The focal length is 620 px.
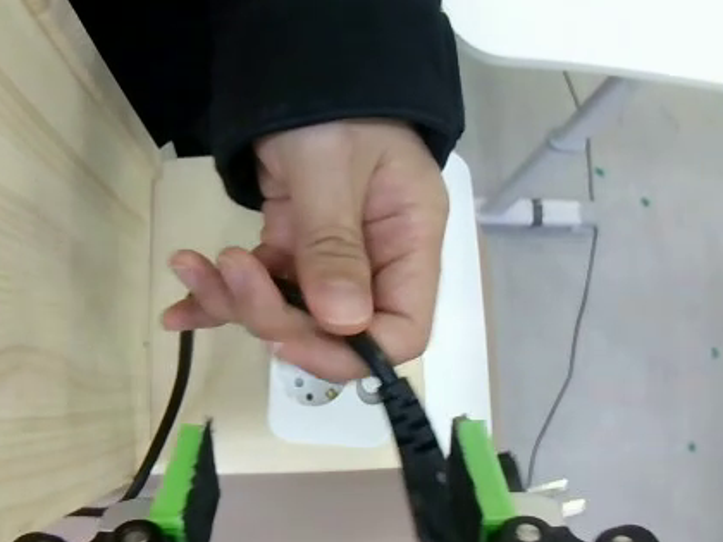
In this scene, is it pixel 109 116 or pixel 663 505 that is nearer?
pixel 109 116

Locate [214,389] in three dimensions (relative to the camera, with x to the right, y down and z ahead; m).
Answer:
(-0.087, 0.070, 0.357)

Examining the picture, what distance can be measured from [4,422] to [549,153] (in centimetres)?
93.2

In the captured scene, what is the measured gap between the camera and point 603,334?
134.3cm

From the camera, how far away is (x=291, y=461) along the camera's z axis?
0.355m

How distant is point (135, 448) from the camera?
1.031ft

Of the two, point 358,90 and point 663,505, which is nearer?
point 358,90

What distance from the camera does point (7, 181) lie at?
0.177m

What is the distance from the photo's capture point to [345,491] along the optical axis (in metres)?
0.402

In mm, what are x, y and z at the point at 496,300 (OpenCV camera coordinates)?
(295, 63, 1338)

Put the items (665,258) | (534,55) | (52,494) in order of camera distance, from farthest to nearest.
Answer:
(665,258) > (534,55) > (52,494)

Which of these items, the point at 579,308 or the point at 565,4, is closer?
the point at 565,4

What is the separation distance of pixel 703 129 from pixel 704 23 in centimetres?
112.6

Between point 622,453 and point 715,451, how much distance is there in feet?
0.904

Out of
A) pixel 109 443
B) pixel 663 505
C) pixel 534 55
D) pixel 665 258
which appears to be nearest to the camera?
pixel 109 443

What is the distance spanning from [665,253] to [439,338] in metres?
1.236

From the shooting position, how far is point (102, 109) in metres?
0.275

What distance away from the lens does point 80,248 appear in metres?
0.244

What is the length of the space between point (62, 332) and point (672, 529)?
1.481m

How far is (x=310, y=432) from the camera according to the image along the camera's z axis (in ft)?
1.051

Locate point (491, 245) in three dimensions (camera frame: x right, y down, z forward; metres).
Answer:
(0.288, -0.057, 1.359)

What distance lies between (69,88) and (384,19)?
0.426 feet

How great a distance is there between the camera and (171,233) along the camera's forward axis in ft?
1.222
